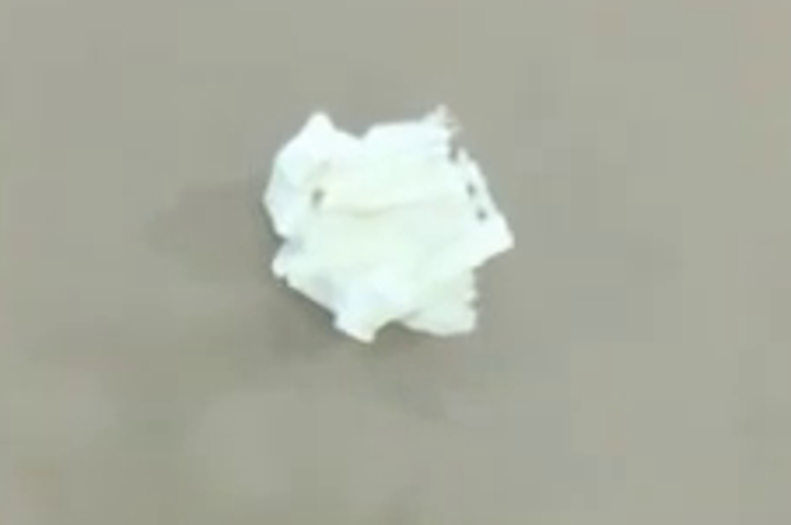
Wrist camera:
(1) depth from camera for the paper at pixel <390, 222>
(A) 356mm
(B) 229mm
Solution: A
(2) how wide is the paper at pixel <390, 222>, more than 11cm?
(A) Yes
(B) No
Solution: B
